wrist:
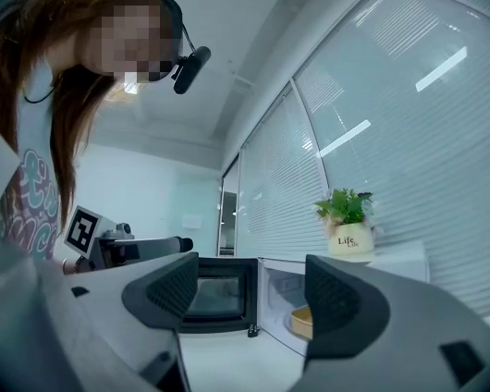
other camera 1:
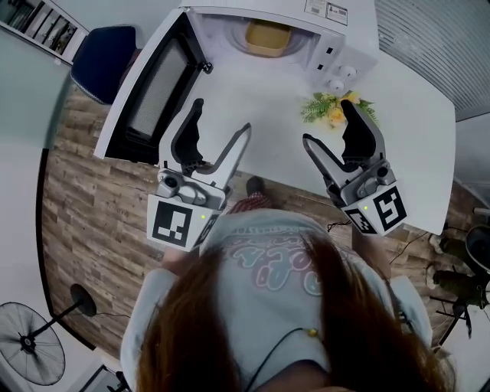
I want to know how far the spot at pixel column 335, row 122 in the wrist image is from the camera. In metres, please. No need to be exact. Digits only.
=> 0.6
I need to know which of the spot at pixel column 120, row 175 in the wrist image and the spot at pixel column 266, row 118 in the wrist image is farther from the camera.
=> spot at pixel column 120, row 175 in the wrist image
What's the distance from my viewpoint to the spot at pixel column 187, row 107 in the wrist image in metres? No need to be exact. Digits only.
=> 2.2
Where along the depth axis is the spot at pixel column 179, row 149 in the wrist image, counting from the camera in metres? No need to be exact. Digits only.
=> 2.5
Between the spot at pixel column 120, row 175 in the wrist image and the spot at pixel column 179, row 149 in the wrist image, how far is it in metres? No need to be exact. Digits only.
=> 1.2
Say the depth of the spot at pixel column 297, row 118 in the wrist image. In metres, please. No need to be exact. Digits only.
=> 0.9
